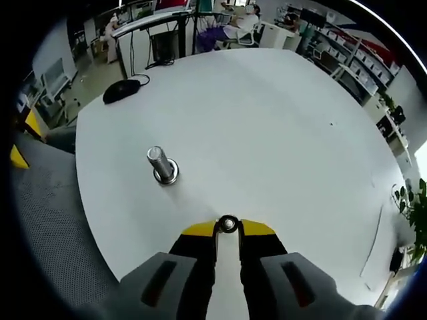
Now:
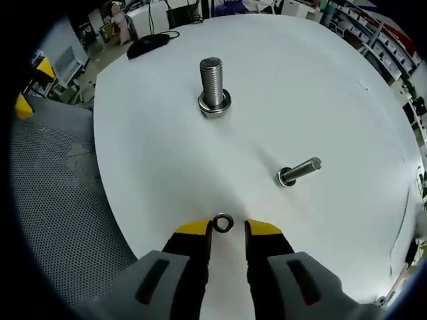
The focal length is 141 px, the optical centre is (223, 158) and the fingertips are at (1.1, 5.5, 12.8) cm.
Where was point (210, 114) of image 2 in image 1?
[164, 184]
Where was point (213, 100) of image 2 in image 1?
[164, 173]
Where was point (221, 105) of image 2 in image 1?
[171, 177]
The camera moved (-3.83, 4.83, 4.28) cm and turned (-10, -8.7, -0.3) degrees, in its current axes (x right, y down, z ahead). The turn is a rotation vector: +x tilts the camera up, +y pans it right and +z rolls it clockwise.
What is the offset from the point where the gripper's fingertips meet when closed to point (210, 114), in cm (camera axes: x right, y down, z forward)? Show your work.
Match in image 1: (164, 184)
Lens distortion: too large to triangulate
Depth ≈ 14.7 cm
Right of the camera ≈ -1.4 cm
Down from the camera ≈ -4.8 cm
From the fingertips = (right, down, depth) − fingertips = (-1.4, -4.8, 14.7) − (1.1, 5.5, 12.8) = (-2.5, -10.3, 1.9) cm
Between the fingers? no
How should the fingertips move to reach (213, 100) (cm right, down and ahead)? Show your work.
Match in image 1: (164, 173)
Lens distortion: too large to triangulate
Depth ≈ 13.4 cm
Right of the camera ≈ -1.0 cm
Down from the camera ≈ -5.9 cm
From the fingertips = (right, down, depth) − fingertips = (-1.0, -5.9, 13.4) − (1.1, 5.5, 12.8) = (-2.1, -11.4, 0.6) cm
Between the fingers? no
